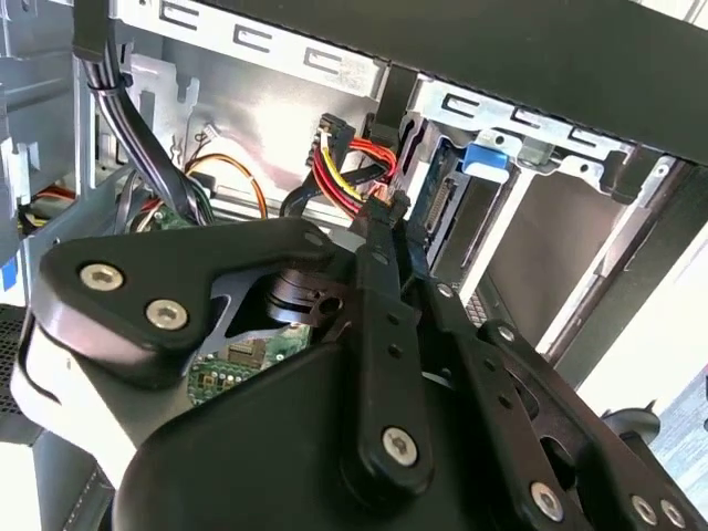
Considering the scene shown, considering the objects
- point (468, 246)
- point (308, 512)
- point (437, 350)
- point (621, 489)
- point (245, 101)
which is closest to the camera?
point (308, 512)

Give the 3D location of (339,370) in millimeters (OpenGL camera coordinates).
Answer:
(-2, -20, -83)

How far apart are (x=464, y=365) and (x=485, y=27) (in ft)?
0.327

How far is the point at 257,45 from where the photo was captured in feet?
0.438

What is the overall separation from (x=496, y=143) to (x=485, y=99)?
0.023 metres

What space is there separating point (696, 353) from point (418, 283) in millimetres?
446

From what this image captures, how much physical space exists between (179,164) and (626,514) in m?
0.265

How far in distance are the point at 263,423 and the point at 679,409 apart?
2308 millimetres

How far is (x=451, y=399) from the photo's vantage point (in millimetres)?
89

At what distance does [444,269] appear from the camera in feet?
0.640

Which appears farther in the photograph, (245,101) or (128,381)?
(245,101)

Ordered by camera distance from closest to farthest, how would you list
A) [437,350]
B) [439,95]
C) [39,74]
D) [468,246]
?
[437,350] < [439,95] < [468,246] < [39,74]

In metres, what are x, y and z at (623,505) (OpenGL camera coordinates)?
(0.047, -0.042, -0.075)

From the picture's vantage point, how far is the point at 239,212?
339 mm

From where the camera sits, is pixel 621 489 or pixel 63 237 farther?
pixel 63 237

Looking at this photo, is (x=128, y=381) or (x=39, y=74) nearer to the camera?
(x=128, y=381)

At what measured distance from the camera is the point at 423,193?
190 mm

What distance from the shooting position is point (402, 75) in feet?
0.457

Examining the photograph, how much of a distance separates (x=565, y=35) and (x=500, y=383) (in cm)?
10.6

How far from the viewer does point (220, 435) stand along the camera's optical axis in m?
0.062

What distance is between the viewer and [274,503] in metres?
0.057

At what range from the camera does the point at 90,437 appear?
2.77 inches

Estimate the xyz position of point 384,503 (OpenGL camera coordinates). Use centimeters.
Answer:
(0.4, -3.3, -6.0)
